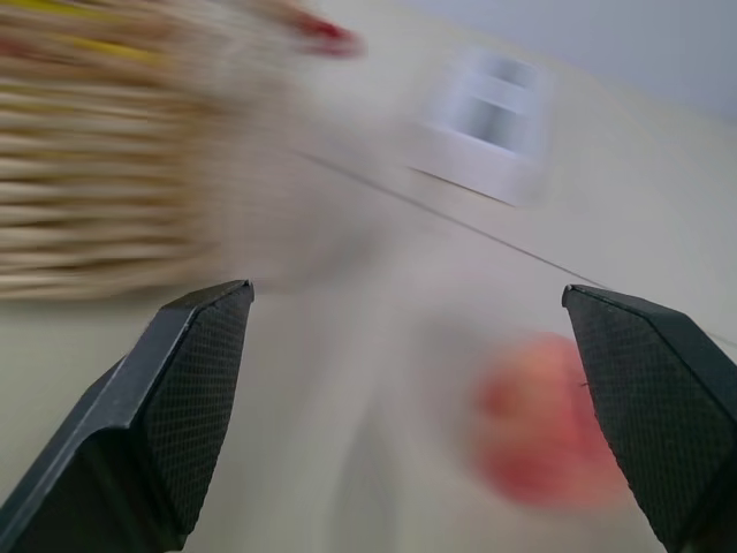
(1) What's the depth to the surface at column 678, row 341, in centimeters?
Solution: 7 cm
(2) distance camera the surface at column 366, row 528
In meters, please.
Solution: 0.14 m
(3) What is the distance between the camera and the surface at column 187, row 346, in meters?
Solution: 0.07 m
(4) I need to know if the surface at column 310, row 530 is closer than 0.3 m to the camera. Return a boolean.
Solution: true
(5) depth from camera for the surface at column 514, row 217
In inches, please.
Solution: 12 in
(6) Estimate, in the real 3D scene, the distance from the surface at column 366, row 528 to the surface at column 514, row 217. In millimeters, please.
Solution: 219 mm
